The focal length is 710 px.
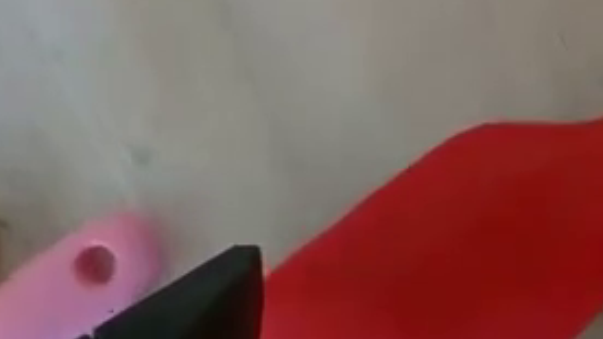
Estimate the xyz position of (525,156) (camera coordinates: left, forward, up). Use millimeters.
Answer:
(-37, 113, 2)

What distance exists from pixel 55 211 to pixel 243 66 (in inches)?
1.68

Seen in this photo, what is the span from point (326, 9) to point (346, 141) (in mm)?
24

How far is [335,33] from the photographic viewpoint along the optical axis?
0.125 m

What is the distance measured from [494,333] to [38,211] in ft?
0.273

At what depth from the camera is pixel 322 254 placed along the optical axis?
0.120m

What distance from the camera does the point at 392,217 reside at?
0.117 m

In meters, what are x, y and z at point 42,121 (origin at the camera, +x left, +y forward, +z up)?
(0.047, 0.135, 0.009)

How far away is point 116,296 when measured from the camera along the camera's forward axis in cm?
12.3

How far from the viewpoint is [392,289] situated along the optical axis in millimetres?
116

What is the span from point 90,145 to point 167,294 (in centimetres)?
5.2

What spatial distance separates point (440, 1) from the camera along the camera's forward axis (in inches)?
4.81

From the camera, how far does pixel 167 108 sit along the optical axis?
0.130 meters

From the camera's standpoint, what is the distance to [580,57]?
0.383ft

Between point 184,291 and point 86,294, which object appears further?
point 86,294

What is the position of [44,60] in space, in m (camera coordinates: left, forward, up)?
(0.047, 0.136, 0.020)

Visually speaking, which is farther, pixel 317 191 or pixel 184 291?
pixel 317 191

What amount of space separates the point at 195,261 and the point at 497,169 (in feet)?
0.179

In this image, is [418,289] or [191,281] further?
[418,289]

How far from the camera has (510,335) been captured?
4.42 inches
